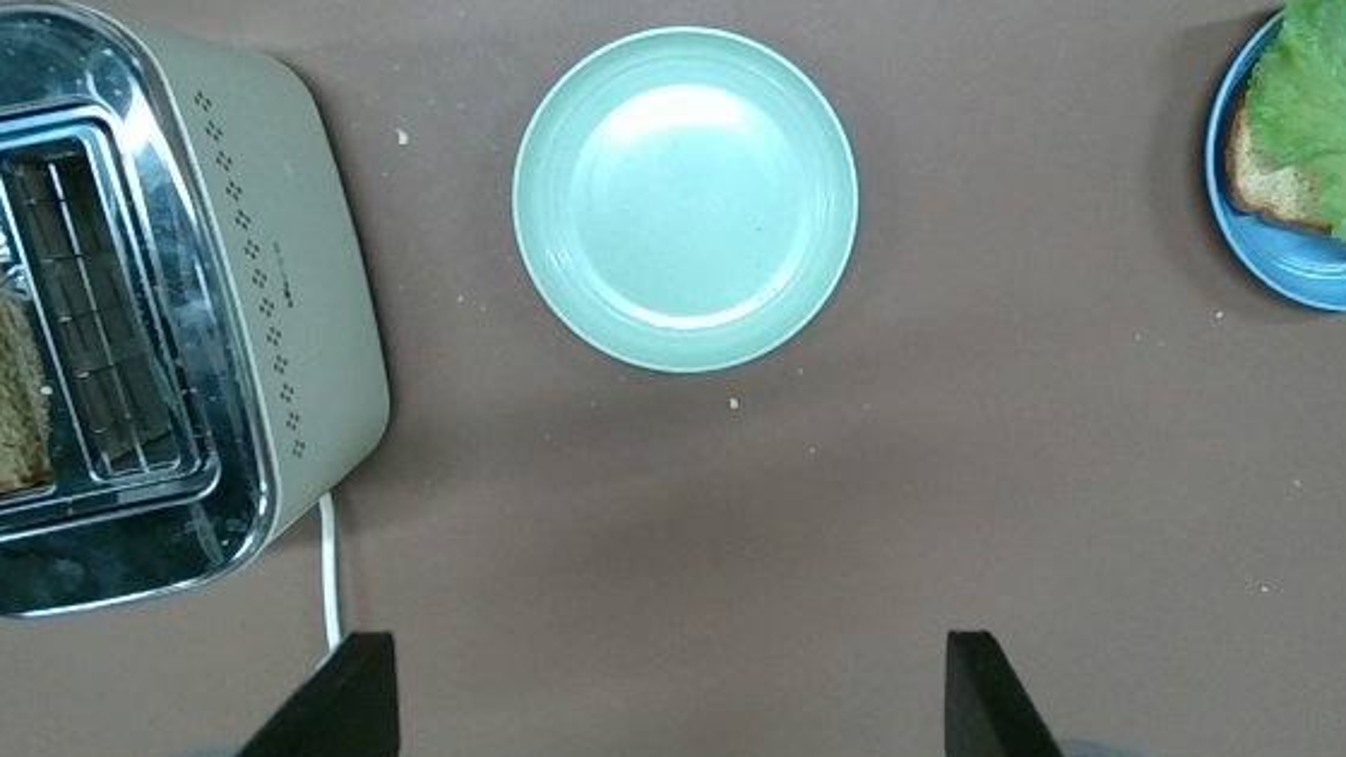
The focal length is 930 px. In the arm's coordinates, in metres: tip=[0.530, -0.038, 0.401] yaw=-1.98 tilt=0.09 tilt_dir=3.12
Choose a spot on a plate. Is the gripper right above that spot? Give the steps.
Plate: pixel (686, 191)
Going straight down, the gripper lands at: (694, 289)
Offset right in the image: about -0.003 m
Offset up in the image: about 0.060 m
Image right, in the arm's axes = (cos(yaw), sin(yaw)) = (cos(-1.98), sin(-1.98)) = (-0.398, -0.917)
Image up, in the arm's axes = (-sin(yaw), cos(yaw)) = (0.917, -0.398)
Move = offset right * image right + offset up * image up = -0.003 * (-0.398, -0.917) + 0.060 * (0.917, -0.398) = (0.056, -0.021) m
Goal = tip + move = (0.530, -0.038) + (0.056, -0.021) = (0.586, -0.059) m
Length of the move = sqrt(0.056^2 + (-0.021)^2) = 0.060 m
Lined up (within 0.02 m)? 0.060 >= 0.02, so no
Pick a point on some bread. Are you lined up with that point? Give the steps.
Bread: pixel (1, 385)
Going straight down, the gripper lands at: (694, 289)
Offset right in the image: about -0.282 m
Offset up in the image: about -0.003 m
Image right, in the arm's axes = (cos(yaw), sin(yaw)) = (cos(-1.98), sin(-1.98)) = (-0.398, -0.917)
Image up, in the arm's axes = (-sin(yaw), cos(yaw)) = (0.917, -0.398)
Move = offset right * image right + offset up * image up = -0.282 * (-0.398, -0.917) + (-0.003) * (0.917, -0.398) = (0.109, 0.260) m
Goal = tip + move = (0.530, -0.038) + (0.109, 0.260) = (0.639, 0.222) m
Length of the move = sqrt(0.109^2 + 0.260^2) = 0.282 m
Lined up (within 0.02 m)? 0.282 >= 0.02, so no
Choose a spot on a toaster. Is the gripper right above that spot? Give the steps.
Toaster: pixel (157, 215)
Going straight down, the gripper lands at: (694, 289)
Offset right in the image: about -0.212 m
Offset up in the image: about 0.064 m
Image right, in the arm's axes = (cos(yaw), sin(yaw)) = (cos(-1.98), sin(-1.98)) = (-0.398, -0.917)
Image up, in the arm's axes = (-sin(yaw), cos(yaw)) = (0.917, -0.398)
Move = offset right * image right + offset up * image up = -0.212 * (-0.398, -0.917) + 0.064 * (0.917, -0.398) = (0.143, 0.169) m
Goal = tip + move = (0.530, -0.038) + (0.143, 0.169) = (0.673, 0.131) m
Length of the move = sqrt(0.143^2 + 0.169^2) = 0.221 m
Lined up (within 0.02 m)? 0.221 >= 0.02, so no
